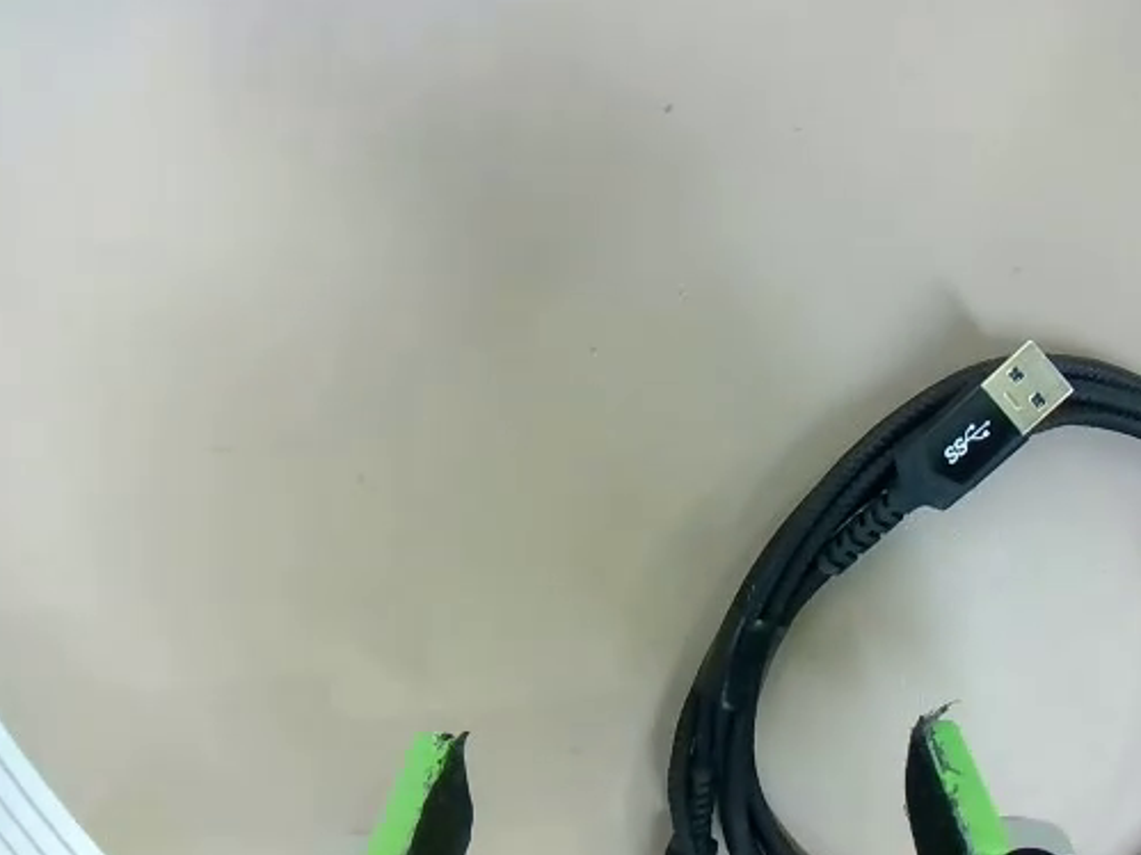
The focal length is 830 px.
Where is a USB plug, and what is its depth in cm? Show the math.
Position in the image: (977, 435)
Edges: (952, 408), (999, 465)
Size in the image = sqrt((999 - 952)^2 + (465 - 408)^2) = 74 px
Physical size: about 1.3 cm
Depth = focal length * physical size / size in the image = 830 * 1.3 / 74 = 14.6 cm
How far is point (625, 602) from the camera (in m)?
0.175
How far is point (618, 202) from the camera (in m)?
0.156
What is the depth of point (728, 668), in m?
0.164
